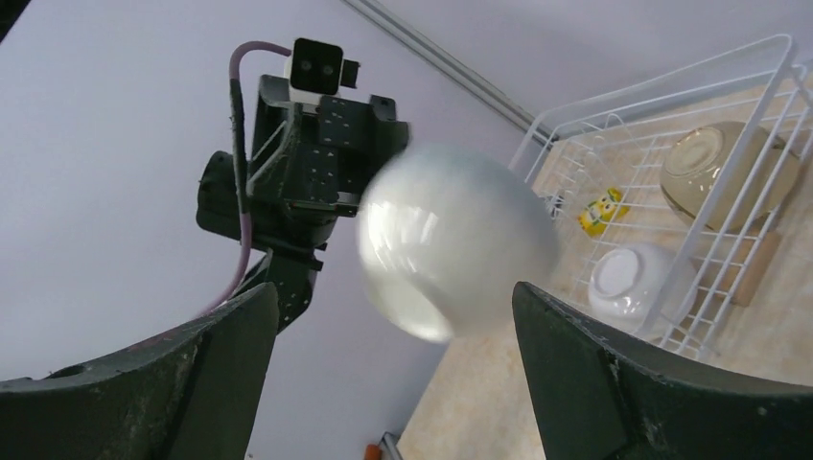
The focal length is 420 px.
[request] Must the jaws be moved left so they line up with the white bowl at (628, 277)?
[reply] no
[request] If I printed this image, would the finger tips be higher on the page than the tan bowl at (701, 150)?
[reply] No.
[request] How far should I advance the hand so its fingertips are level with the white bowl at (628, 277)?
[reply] About 0.156 metres along the axis.
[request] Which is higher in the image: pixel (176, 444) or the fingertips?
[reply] In the image, the fingertips appear higher than pixel (176, 444).
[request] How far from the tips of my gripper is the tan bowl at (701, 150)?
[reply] roughly 0.407 metres
